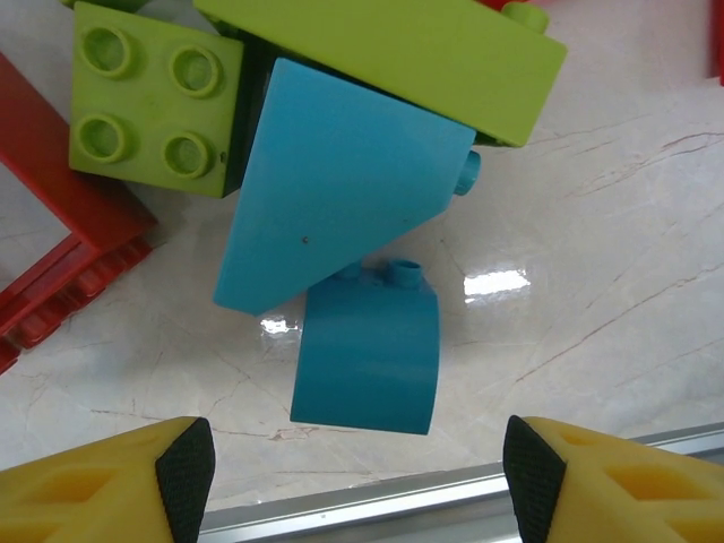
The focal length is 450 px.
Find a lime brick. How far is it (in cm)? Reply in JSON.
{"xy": [154, 82], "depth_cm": 8.5}
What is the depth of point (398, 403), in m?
0.098
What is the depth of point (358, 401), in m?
0.097
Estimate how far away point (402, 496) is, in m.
0.145
